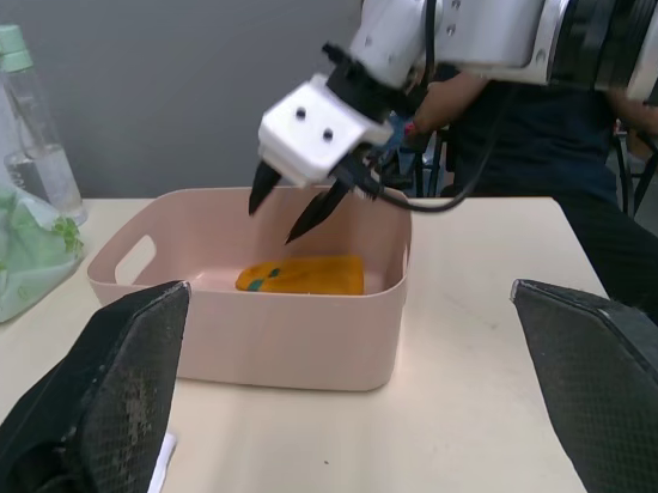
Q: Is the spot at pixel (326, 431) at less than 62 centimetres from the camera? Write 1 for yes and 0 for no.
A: 1
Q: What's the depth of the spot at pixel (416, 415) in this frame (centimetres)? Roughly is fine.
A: 32
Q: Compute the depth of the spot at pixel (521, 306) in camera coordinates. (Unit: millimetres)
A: 99
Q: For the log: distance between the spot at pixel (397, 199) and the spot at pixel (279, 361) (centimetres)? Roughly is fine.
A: 13
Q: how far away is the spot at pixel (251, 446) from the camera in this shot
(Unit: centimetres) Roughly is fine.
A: 31
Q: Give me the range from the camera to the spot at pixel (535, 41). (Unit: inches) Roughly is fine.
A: 10
